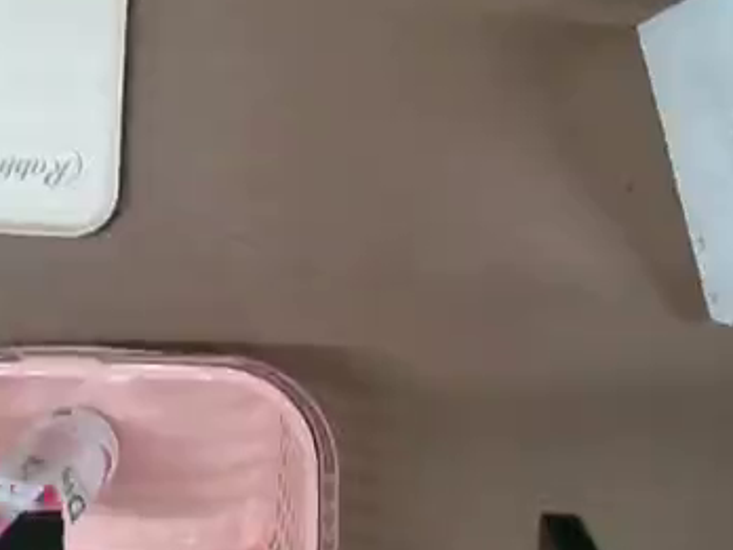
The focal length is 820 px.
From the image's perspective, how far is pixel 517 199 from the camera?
0.627 metres

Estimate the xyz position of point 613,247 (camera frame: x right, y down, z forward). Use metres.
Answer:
(0.192, -0.021, 0.637)

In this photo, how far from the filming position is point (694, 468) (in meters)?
0.653

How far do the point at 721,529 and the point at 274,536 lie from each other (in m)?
0.356

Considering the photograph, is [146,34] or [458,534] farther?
[458,534]

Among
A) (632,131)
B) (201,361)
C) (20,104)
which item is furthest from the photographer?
(632,131)

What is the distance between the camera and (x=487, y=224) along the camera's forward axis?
626mm

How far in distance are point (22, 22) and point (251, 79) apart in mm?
169

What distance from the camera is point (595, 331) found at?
639 mm

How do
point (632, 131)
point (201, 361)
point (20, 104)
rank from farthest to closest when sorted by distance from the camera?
point (632, 131) → point (20, 104) → point (201, 361)

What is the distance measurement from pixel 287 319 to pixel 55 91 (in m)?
0.236

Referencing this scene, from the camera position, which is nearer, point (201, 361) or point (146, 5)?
point (201, 361)

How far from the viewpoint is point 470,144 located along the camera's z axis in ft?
2.038

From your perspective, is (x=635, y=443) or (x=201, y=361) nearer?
(x=201, y=361)

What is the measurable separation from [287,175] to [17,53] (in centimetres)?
21.3

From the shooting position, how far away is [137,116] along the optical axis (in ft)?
1.949

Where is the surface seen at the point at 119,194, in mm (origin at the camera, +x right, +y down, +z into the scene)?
(-182, -59, 595)

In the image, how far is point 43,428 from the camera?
53.7 centimetres

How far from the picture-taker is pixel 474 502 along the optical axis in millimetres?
636

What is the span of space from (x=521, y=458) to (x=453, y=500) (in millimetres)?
62

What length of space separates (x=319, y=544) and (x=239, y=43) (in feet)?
1.178

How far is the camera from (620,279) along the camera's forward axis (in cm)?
63.9

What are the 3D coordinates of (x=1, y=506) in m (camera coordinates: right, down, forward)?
(-0.188, 0.119, 0.417)
